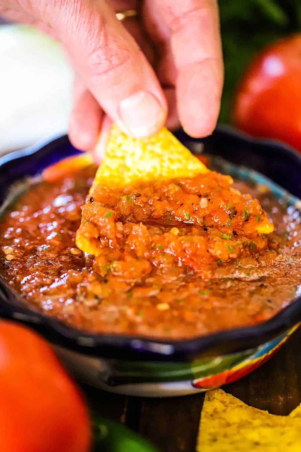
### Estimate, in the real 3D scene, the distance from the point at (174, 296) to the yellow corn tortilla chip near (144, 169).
6.1 cm

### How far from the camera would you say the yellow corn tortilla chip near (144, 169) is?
25.6 cm

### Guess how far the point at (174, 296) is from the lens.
21.2 cm

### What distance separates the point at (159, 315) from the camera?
20.6 cm

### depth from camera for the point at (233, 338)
19.4 cm

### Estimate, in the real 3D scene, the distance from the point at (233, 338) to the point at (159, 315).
2.4 cm

